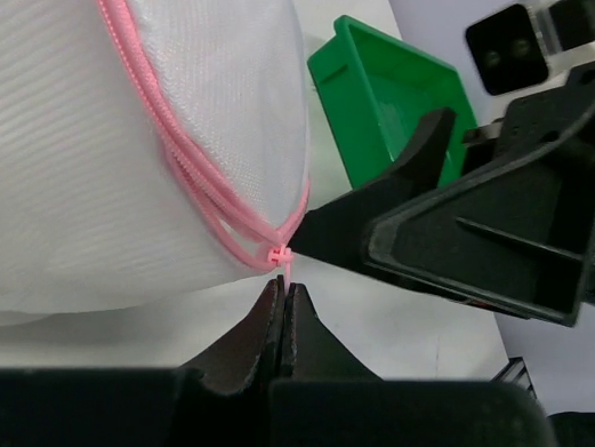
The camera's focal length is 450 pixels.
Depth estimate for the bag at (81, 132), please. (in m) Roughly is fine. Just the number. 0.11
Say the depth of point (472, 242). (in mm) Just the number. 152
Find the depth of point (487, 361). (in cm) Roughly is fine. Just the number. 60
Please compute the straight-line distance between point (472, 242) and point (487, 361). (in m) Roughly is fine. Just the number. 0.53
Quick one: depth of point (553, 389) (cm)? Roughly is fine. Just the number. 68
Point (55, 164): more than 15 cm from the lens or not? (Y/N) N
